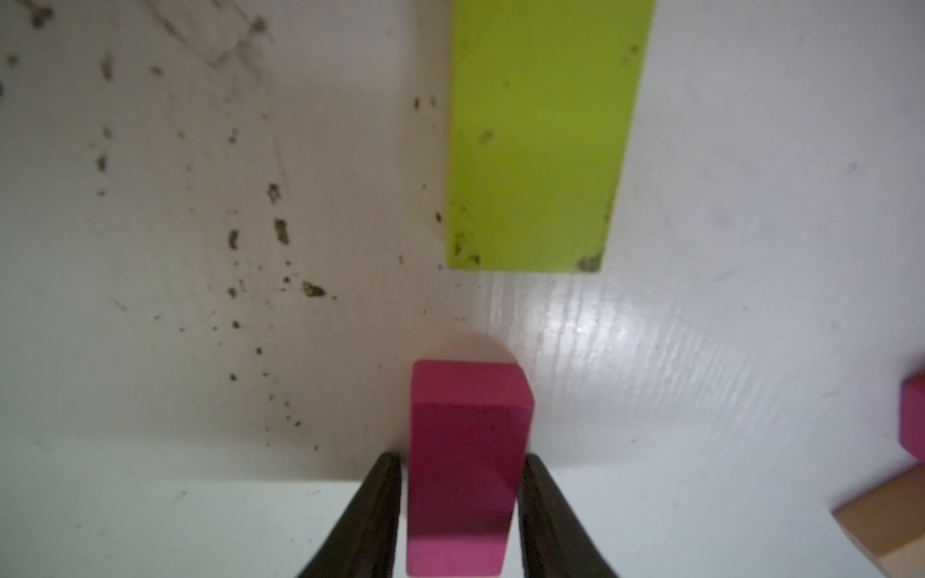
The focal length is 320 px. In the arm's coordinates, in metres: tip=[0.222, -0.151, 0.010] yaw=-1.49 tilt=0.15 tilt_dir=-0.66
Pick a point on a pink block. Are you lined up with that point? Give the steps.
Pink block: pixel (470, 400)
Spot straight below the gripper: (461, 470)
Gap right in the image: about 0.001 m
Gap up in the image: about 0.033 m
Image right, in the arm's axes = (cos(yaw), sin(yaw)) = (cos(-1.49), sin(-1.49)) = (0.081, -0.997)
Image up, in the arm's axes = (-sin(yaw), cos(yaw)) = (0.997, 0.081)
Move = gap right * image right + gap up * image up = 0.001 * (0.081, -0.997) + 0.033 * (0.997, 0.081) = (0.033, 0.002) m
Goal = tip + move = (0.222, -0.151) + (0.033, 0.002) = (0.255, -0.149) m
Length of the move = sqrt(0.033^2 + 0.002^2) = 0.033 m
Lined up (within 0.02 m)? 0.033 >= 0.02, so no
